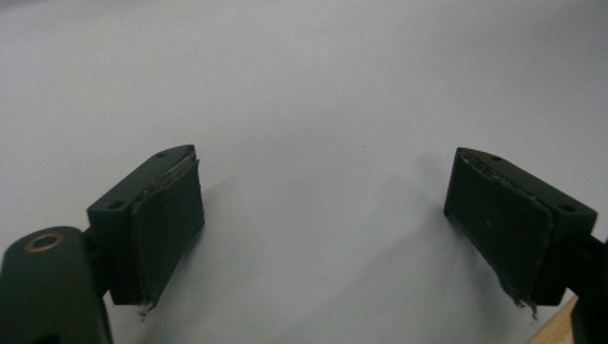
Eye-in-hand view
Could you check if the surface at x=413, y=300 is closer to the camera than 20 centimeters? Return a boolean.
True
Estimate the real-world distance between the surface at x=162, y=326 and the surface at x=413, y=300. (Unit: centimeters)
7.0 centimeters.
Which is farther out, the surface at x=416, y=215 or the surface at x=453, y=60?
The surface at x=453, y=60.
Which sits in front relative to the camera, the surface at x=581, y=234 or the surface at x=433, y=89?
The surface at x=581, y=234.
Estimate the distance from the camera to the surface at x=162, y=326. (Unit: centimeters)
8.4 centimeters.
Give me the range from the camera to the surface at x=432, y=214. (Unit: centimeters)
10.4 centimeters.
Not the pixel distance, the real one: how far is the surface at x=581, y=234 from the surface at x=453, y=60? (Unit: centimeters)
11.6 centimeters.
